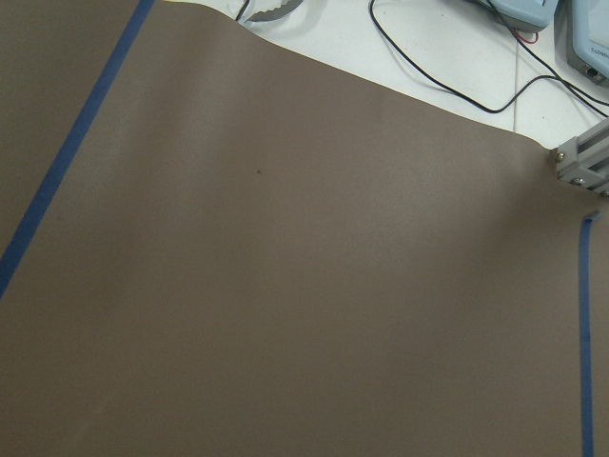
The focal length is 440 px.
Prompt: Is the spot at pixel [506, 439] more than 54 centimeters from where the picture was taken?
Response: nope

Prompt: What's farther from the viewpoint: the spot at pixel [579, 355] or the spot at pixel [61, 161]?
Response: the spot at pixel [579, 355]

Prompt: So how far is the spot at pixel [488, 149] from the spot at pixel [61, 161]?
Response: 32.9 centimeters

